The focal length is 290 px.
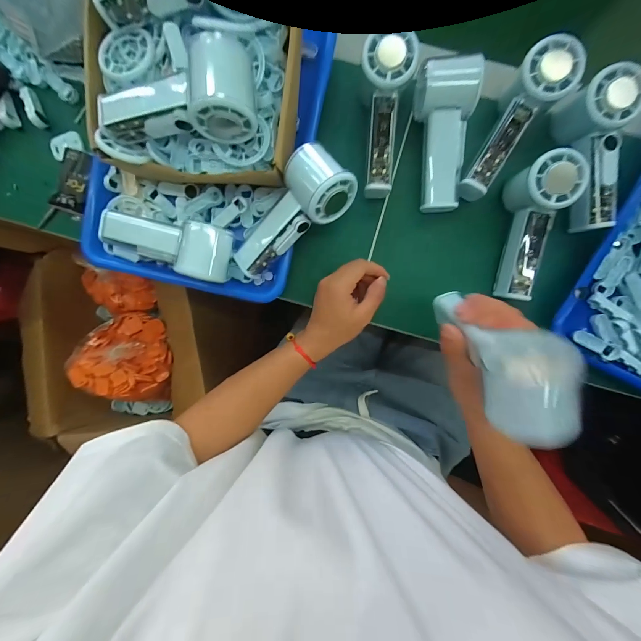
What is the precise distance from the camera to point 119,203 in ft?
1.147

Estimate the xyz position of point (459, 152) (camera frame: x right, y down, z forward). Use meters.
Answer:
(0.153, -0.185, 0.317)

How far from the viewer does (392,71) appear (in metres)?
0.290

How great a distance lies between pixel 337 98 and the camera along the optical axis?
36.2 cm

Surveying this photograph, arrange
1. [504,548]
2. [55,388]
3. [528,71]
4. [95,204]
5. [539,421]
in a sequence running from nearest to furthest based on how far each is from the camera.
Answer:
[539,421]
[504,548]
[528,71]
[95,204]
[55,388]

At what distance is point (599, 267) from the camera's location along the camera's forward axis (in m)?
0.339

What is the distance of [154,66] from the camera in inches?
10.83

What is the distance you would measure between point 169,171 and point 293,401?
13.21 inches

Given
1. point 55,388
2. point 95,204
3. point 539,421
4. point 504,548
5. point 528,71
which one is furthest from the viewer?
point 55,388

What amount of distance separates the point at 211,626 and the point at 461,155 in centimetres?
42.0

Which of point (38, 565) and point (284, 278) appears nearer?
point (38, 565)

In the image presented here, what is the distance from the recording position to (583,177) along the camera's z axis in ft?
0.935

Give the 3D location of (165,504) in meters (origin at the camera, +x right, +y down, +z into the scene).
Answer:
(-0.103, 0.123, 0.192)

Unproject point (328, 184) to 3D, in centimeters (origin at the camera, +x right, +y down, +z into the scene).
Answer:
(0.7, -12.7, 26.9)

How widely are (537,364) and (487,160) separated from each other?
0.777 feet

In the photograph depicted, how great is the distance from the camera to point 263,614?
0.437ft

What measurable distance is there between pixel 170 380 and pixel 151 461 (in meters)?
0.491

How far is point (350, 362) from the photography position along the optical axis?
484 mm

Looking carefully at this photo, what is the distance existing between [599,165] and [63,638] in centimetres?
52.3

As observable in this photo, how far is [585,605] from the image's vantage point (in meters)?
0.206

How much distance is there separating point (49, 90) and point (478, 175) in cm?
52.9
